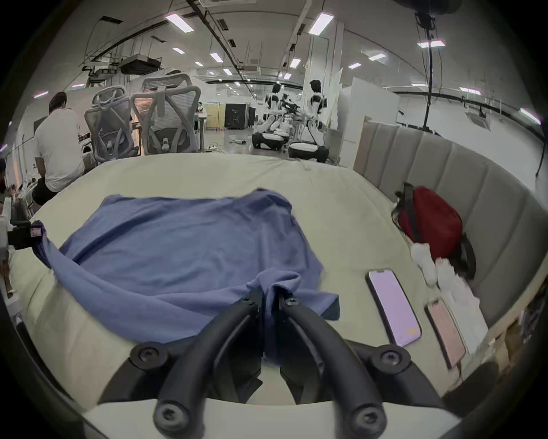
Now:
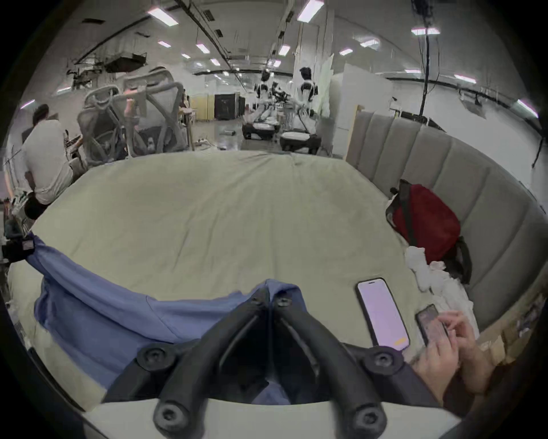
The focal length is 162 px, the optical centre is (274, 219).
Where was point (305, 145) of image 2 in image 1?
[313, 156]
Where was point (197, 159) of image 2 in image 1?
[211, 159]
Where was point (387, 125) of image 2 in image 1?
[392, 133]
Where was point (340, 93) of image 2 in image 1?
[348, 107]
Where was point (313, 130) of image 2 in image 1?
[321, 142]
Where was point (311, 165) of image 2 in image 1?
[320, 170]
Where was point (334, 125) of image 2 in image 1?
[342, 138]
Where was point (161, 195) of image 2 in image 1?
[176, 188]
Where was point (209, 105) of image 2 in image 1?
[220, 113]
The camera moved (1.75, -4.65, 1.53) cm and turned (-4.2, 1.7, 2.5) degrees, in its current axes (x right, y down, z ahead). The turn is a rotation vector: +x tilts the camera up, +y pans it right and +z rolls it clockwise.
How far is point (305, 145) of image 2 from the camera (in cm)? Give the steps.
Same point in image 1: (313, 156)
Lens distortion: too large to triangulate
Depth by eye ~ 249.3 cm
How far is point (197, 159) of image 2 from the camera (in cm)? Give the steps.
Same point in image 1: (211, 159)
Lens distortion: too large to triangulate
Depth by eye ~ 72.5 cm
